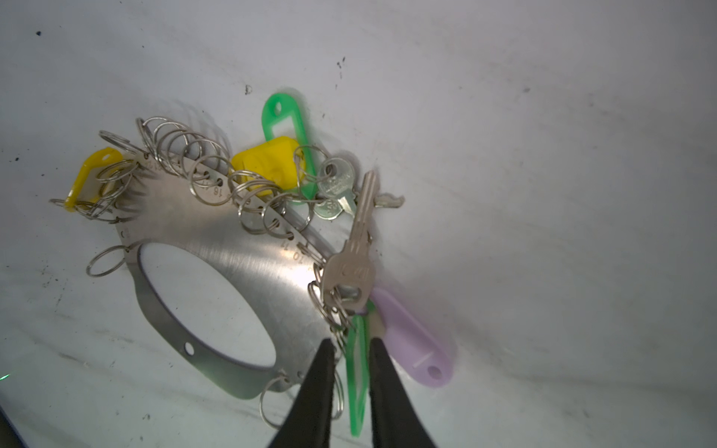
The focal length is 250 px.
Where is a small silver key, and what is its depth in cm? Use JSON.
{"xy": [337, 187], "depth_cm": 11.3}
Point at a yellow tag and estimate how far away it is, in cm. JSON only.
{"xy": [86, 187], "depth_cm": 14.9}
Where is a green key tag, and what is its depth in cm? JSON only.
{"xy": [280, 106], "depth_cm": 11.8}
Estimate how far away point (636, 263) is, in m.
0.082
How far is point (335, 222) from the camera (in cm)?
11.7
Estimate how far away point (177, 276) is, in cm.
15.8
